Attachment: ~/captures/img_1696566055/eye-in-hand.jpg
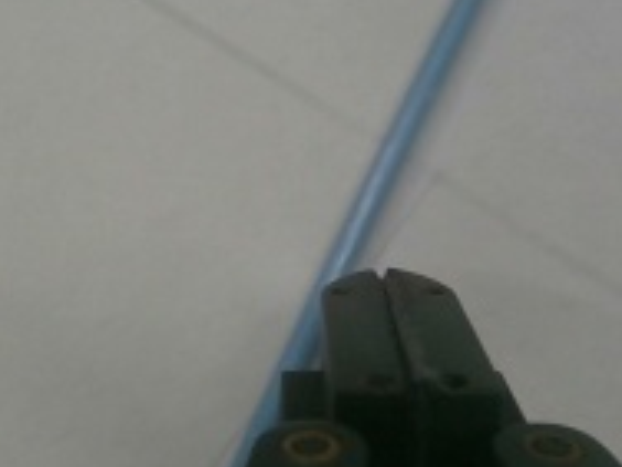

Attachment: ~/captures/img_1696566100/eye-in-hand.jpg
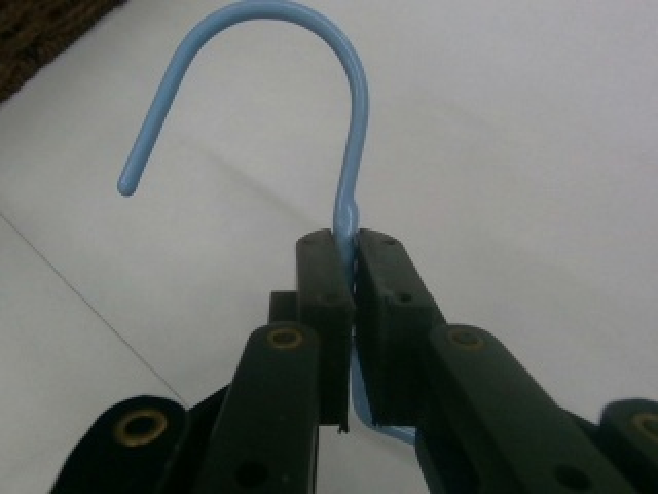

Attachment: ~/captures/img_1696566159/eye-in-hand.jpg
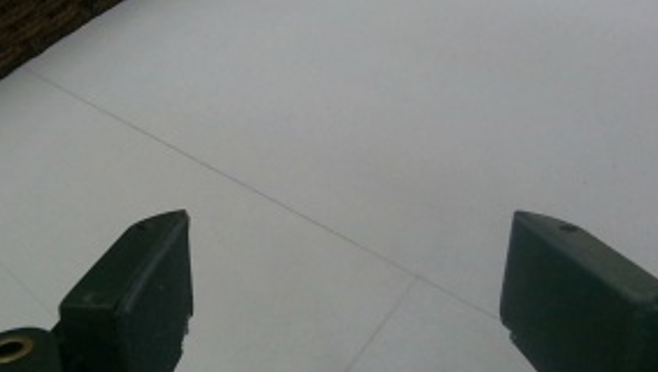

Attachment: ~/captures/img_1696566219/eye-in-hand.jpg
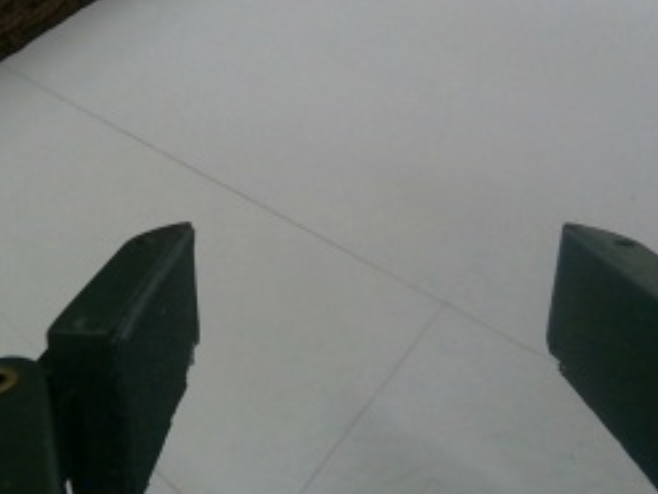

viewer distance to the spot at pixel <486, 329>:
17.7 centimetres
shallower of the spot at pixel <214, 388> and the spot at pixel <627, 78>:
the spot at pixel <214, 388>
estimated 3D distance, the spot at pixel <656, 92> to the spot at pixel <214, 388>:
19.9 centimetres
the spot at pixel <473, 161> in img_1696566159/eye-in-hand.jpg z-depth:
21.4 centimetres
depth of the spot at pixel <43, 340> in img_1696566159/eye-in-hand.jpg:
6.3 centimetres
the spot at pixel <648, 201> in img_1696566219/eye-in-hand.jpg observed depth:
19.5 centimetres
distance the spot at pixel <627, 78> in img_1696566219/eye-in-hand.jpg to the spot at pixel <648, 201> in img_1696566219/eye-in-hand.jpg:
6.6 centimetres
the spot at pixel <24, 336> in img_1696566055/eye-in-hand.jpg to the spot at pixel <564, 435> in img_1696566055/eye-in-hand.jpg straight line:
10.0 centimetres
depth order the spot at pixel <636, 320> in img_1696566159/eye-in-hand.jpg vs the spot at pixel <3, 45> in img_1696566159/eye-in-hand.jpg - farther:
the spot at pixel <3, 45> in img_1696566159/eye-in-hand.jpg
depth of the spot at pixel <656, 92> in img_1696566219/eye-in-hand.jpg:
22.6 centimetres
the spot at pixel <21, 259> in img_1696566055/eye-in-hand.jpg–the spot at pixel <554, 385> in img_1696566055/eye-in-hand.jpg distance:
9.9 centimetres
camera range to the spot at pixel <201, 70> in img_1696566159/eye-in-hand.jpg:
28.9 centimetres
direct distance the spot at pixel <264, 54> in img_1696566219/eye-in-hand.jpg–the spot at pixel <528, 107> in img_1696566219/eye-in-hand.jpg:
13.1 centimetres
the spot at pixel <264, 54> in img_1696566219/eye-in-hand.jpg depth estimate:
28.7 centimetres
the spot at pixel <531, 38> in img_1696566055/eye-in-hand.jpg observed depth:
13.0 centimetres
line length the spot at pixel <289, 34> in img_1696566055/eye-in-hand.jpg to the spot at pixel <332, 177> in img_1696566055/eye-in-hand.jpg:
3.1 centimetres
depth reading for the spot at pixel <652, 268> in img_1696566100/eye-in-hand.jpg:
16.6 centimetres
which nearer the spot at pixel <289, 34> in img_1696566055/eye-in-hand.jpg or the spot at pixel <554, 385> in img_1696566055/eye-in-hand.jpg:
the spot at pixel <554, 385> in img_1696566055/eye-in-hand.jpg
